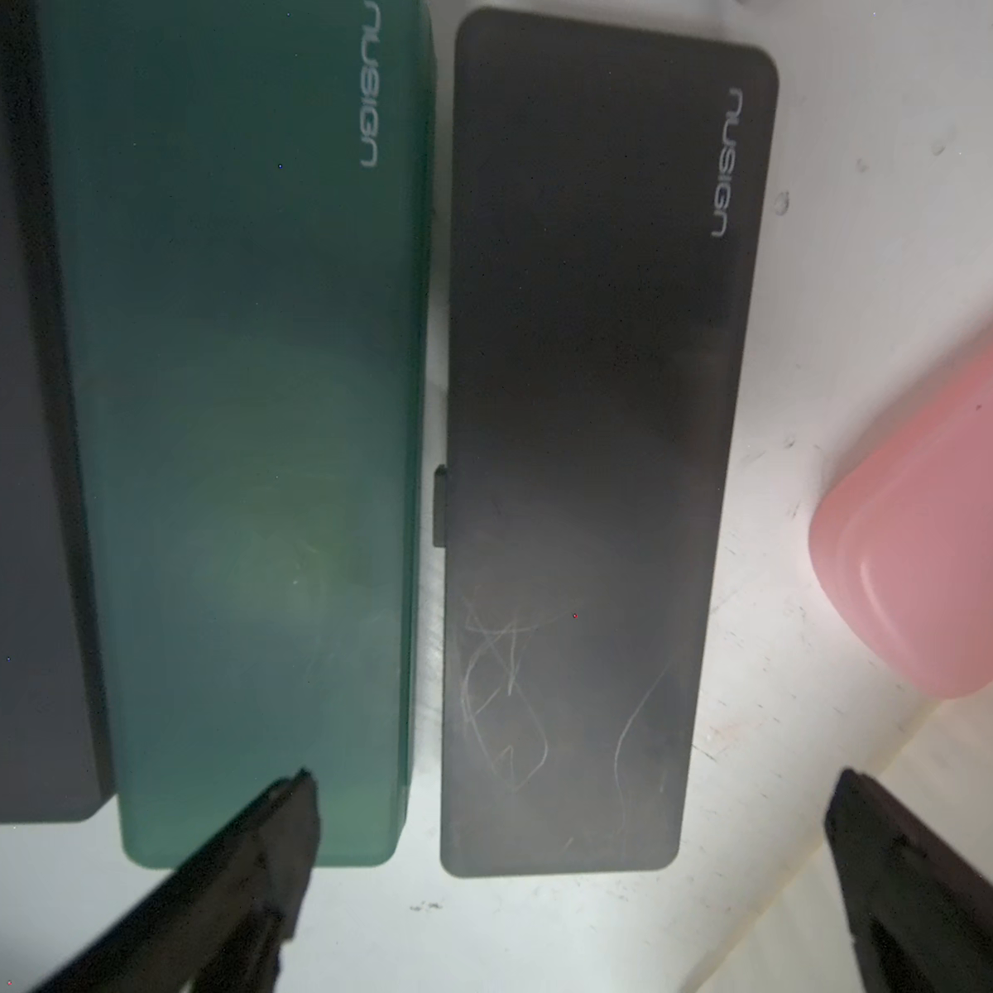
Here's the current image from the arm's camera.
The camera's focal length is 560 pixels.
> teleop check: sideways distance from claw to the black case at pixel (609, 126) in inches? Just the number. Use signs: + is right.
0.3
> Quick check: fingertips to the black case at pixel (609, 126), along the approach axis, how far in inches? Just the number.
2.9
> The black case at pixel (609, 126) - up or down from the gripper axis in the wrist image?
up
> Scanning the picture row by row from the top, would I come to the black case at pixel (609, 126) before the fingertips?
yes
